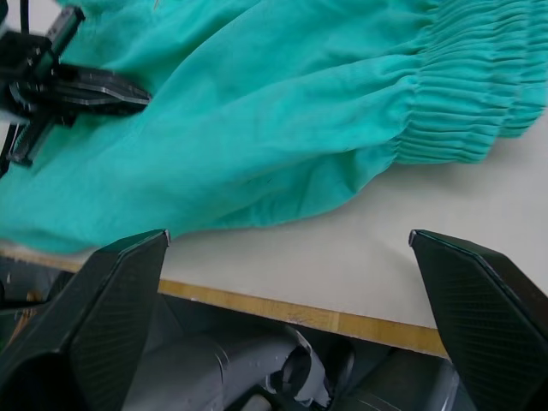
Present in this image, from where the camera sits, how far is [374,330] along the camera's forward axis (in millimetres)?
122

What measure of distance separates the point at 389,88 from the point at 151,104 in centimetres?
13.7

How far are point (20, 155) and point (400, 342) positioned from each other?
0.24m

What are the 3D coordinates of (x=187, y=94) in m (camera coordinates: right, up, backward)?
(-0.044, 0.056, -0.173)

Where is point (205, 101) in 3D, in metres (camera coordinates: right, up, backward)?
(-0.033, 0.050, -0.164)

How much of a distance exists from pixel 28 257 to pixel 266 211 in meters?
0.25

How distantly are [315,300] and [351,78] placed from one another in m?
0.09

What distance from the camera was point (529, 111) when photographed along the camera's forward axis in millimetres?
94

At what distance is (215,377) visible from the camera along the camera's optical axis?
13.35 inches

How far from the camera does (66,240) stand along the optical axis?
219mm

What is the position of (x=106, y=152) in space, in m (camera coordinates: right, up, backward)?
(-0.097, 0.029, -0.193)

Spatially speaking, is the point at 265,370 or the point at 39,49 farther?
the point at 265,370

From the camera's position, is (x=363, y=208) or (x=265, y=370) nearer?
(x=363, y=208)

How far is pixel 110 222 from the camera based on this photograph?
0.596 ft

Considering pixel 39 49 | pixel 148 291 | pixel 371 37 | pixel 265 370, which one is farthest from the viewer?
pixel 265 370

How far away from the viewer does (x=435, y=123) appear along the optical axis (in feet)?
0.34

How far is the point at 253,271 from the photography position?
0.509ft

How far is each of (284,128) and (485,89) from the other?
65mm

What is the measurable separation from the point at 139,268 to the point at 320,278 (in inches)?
3.13

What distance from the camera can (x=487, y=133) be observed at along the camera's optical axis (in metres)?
0.10

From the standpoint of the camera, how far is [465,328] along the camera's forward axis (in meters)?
0.07

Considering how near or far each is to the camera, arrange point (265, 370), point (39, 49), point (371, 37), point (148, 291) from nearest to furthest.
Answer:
point (148, 291) → point (371, 37) → point (39, 49) → point (265, 370)

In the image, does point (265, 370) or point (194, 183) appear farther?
point (265, 370)
